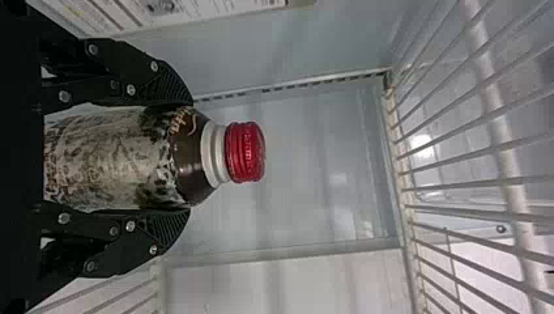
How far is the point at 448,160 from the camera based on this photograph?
0.629ft

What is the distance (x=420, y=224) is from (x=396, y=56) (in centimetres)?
16.1

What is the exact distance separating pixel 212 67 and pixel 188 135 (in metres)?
0.146

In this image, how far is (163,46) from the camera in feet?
0.728

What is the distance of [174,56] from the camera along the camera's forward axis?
23.8 cm

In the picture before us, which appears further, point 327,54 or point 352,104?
point 352,104

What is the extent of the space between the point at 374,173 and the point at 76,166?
28.3 centimetres

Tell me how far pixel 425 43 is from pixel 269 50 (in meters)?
0.125

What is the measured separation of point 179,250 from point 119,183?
0.231 meters

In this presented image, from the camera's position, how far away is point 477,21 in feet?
0.471

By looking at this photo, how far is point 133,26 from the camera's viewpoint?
0.195 metres

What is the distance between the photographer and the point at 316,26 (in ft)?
0.712

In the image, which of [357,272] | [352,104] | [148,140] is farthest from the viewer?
[352,104]

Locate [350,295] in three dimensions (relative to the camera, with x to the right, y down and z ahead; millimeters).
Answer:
(73, 146, 297)

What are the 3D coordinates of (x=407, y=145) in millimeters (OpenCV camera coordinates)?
(126, -10, 285)

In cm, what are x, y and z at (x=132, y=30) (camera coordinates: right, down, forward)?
(-10.5, -8.8, 19.9)

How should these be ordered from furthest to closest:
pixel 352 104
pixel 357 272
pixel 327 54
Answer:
pixel 352 104 > pixel 357 272 > pixel 327 54

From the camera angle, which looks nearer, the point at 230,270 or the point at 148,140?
the point at 148,140

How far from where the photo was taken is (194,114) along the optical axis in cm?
14.6

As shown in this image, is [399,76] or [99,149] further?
[399,76]

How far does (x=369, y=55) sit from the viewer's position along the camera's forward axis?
27.1 centimetres

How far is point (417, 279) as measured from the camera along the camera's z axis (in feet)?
0.923

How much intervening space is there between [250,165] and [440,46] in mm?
167
